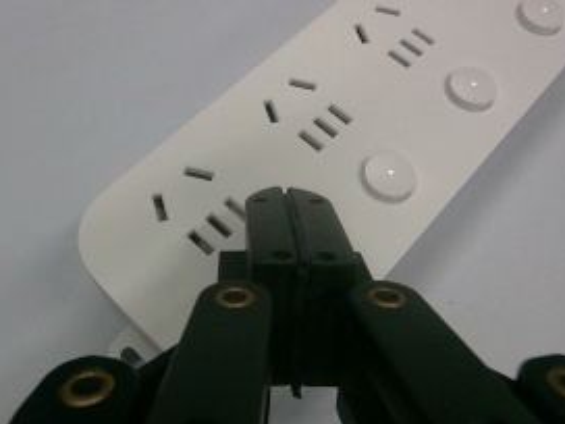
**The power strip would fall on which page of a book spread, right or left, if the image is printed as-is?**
right

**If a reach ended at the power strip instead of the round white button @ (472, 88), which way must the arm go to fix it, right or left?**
right

